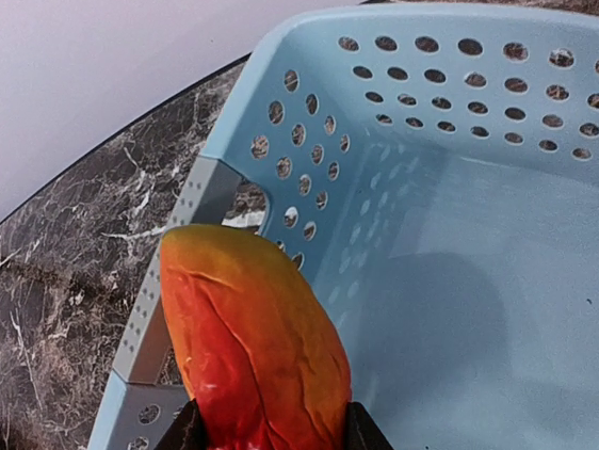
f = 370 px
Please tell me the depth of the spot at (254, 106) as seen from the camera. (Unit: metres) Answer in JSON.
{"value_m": 0.120}
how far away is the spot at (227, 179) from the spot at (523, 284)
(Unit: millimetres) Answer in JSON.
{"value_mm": 122}
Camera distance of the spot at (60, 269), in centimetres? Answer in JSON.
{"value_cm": 31.0}
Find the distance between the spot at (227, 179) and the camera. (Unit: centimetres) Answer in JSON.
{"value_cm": 11.8}
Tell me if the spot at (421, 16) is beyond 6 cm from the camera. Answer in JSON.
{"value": true}
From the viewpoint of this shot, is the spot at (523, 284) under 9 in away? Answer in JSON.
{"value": true}
